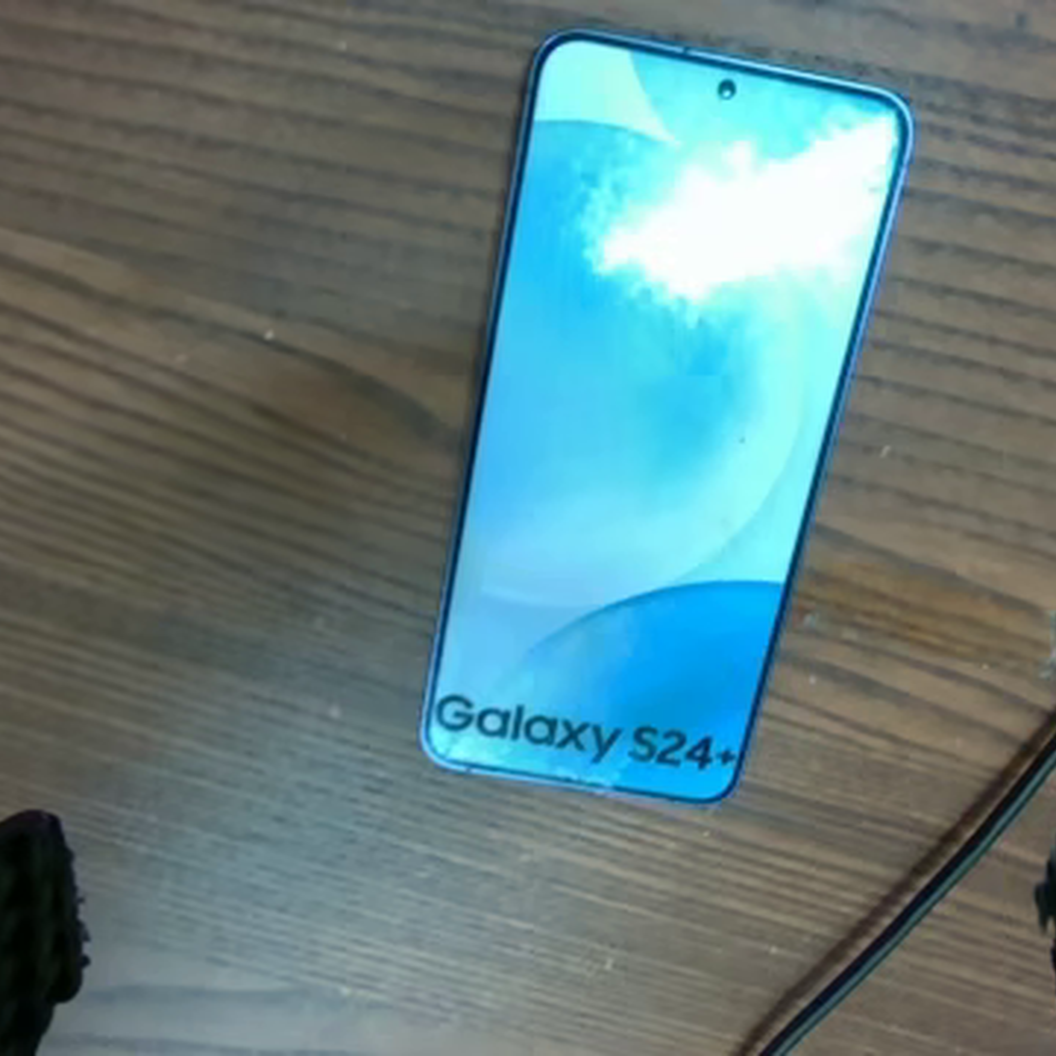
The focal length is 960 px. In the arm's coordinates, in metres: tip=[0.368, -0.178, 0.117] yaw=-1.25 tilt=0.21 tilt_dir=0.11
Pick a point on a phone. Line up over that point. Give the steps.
Phone: pixel (705, 162)
Spot straight below the gripper: (508, 552)
Gap right in the picture: about 0.038 m
Gap up in the picture: about 0.080 m
Picture right, in the arm's axes = (cos(yaw), sin(yaw)) = (cos(-1.25), sin(-1.25)) = (0.315, -0.949)
Picture up, in the arm's axes = (-sin(yaw), cos(yaw)) = (0.949, 0.315)
Move = gap right * picture right + gap up * picture up = 0.038 * (0.315, -0.949) + 0.080 * (0.949, 0.315) = (0.088, -0.011) m
Target = tip + move = (0.368, -0.178) + (0.088, -0.011) = (0.456, -0.189) m
Length of the move = sqrt(0.088^2 + (-0.011)^2) = 0.089 m
Lined up to begin with (within 0.02 m)? 0.089 >= 0.02, so no
